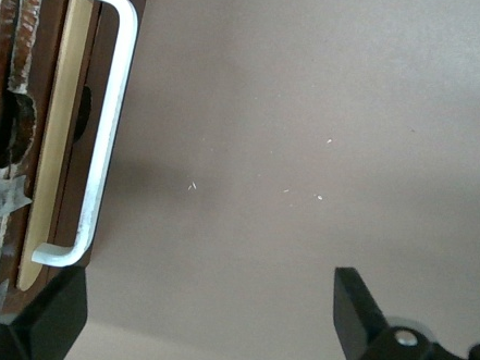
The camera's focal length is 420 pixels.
Give the lateral move that would center the gripper on the handle near 50,255.
left 10.0 cm

How much does the wrist need to advance for the fingertips to be even with the handle near 50,255?
8.4 cm

